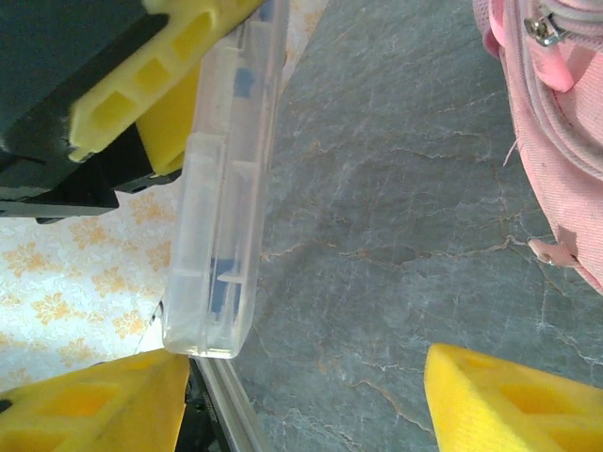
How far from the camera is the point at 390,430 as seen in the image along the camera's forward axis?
241 mm

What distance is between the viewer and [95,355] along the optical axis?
65.2 centimetres

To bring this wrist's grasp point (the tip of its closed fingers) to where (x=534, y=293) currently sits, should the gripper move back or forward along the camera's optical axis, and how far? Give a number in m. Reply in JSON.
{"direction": "forward", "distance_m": 0.111}

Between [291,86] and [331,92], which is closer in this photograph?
[331,92]

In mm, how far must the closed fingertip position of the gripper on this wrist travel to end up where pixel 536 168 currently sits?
120

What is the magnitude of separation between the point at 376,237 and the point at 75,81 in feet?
0.895

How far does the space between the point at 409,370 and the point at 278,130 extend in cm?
40.0

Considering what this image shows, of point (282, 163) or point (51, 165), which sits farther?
point (282, 163)

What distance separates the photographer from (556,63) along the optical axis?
0.119 meters

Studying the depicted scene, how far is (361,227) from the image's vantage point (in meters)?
0.334

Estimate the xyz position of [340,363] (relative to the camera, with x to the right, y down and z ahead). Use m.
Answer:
(0.028, 0.113, 0.295)

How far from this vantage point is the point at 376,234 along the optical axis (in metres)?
0.316

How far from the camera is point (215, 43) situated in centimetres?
8.3

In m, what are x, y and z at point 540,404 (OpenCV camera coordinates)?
(0.045, 0.035, 0.071)

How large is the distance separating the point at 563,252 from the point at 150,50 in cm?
14.3

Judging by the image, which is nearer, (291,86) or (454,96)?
(454,96)

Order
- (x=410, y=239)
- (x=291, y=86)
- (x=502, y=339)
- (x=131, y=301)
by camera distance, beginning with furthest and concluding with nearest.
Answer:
(x=131, y=301) → (x=291, y=86) → (x=410, y=239) → (x=502, y=339)

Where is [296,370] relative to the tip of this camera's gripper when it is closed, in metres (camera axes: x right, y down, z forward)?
(-0.009, 0.099, 0.239)

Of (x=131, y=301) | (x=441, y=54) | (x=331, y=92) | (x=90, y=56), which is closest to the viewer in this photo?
(x=90, y=56)

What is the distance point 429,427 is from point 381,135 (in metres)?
0.252

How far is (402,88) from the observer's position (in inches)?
14.15

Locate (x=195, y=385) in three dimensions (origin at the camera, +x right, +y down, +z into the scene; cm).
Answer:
(-12.9, 19.1, 42.9)

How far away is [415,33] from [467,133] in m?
0.157

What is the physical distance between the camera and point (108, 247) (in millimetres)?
607

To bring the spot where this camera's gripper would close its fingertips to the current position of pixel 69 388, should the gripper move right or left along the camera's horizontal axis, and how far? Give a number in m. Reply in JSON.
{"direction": "left", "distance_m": 0.046}

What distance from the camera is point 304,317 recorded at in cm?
34.9

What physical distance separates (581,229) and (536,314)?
0.317ft
